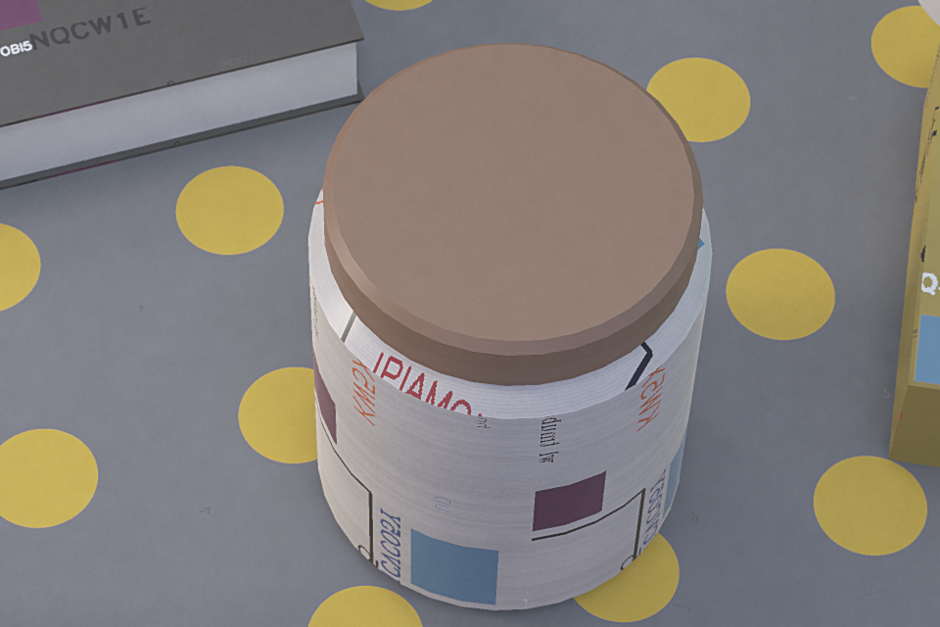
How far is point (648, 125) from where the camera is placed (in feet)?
2.006

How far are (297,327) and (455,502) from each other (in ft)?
0.317

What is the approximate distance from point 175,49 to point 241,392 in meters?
0.084

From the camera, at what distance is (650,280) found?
59.2 cm

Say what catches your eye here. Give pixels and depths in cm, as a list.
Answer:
- jar (506, 322): 58.6 cm

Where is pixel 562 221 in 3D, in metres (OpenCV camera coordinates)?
(0.018, -0.018, 0.598)

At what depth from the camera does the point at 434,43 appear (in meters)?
0.756

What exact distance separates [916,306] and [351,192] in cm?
14.5

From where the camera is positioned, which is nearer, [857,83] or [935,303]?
[935,303]

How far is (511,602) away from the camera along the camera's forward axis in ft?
2.173

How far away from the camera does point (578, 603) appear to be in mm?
673

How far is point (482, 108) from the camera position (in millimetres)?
613

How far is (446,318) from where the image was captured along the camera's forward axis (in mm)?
586

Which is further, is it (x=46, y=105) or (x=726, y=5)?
(x=726, y=5)

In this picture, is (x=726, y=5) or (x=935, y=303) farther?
(x=726, y=5)

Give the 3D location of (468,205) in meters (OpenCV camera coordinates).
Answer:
(0.000, -0.021, 0.600)

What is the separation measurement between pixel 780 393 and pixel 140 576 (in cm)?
15.1

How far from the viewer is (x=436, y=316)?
0.586 metres
